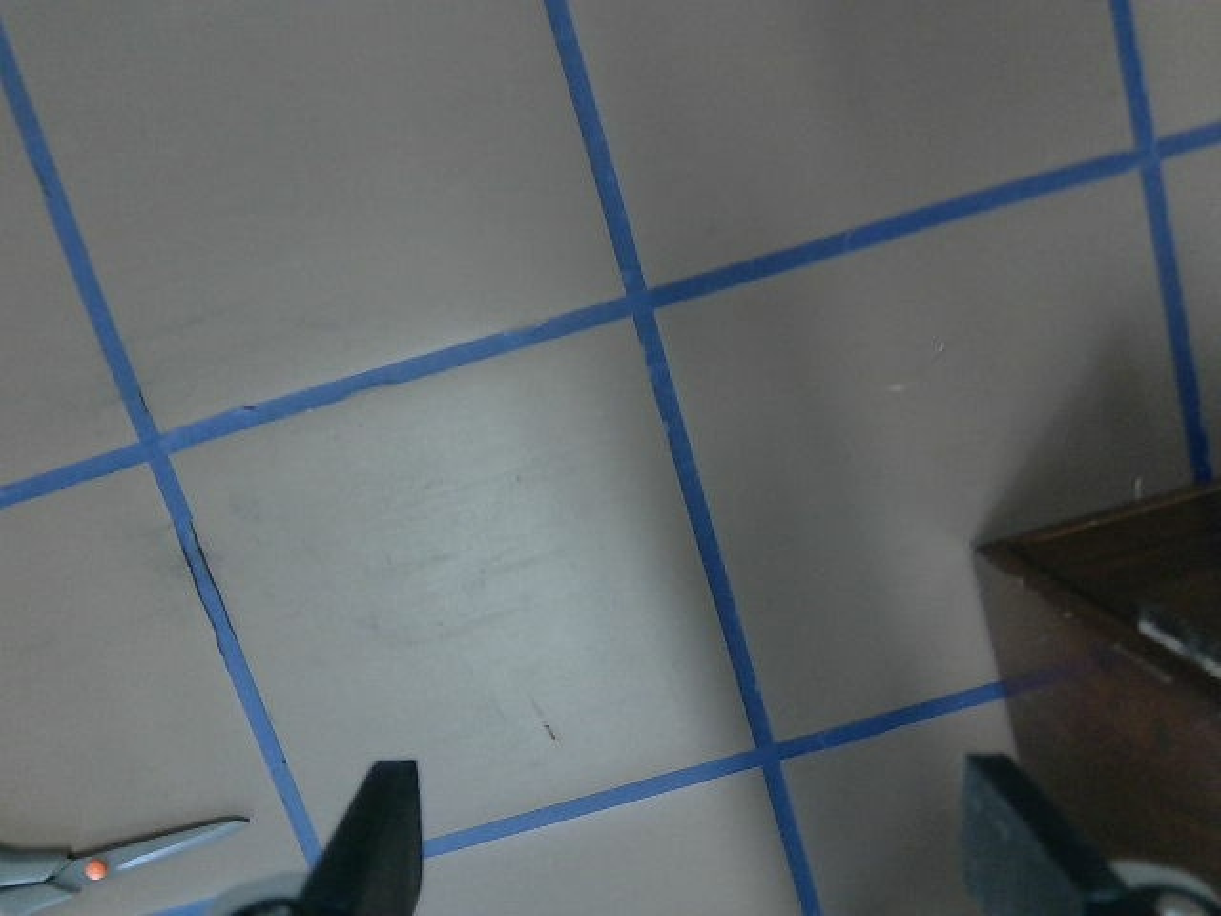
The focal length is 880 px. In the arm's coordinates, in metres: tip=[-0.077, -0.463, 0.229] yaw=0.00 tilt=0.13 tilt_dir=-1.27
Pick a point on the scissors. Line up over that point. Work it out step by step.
Scissors: at (41, 878)
Spot straight below the gripper: (622, 466)
Offset right in the picture ~ -0.281 m
Offset up in the picture ~ -0.198 m
Picture right, in the arm's axes = (cos(yaw), sin(yaw)) = (cos(0.00), sin(0.00)) = (1.000, 0.000)
Picture up, in the arm's axes = (-sin(yaw), cos(yaw)) = (0.000, 1.000)
Move = offset right * picture right + offset up * picture up = -0.281 * (1.000, 0.000) + (-0.198) * (0.000, 1.000) = (-0.281, -0.198) m
New position = tip + move = (-0.077, -0.463) + (-0.281, -0.198) = (-0.358, -0.661) m
Length of the move = sqrt((-0.281)**2 + (-0.198)**2) = 0.344 m
Lined up before the move (within 0.02 m)? 0.344 >= 0.02, so no
